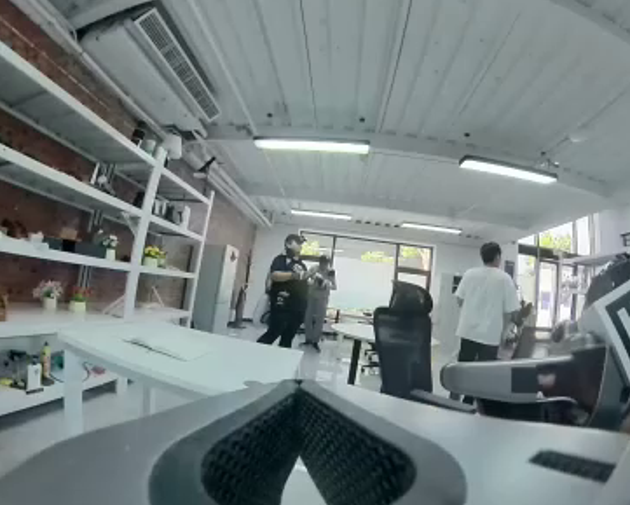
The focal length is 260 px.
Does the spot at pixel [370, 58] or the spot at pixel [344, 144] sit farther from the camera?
the spot at pixel [344, 144]
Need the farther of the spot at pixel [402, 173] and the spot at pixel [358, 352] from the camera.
the spot at pixel [402, 173]
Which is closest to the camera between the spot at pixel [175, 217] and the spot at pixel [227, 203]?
the spot at pixel [175, 217]
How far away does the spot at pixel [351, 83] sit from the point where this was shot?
2.22 m
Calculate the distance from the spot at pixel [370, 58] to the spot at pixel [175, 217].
2.29 m
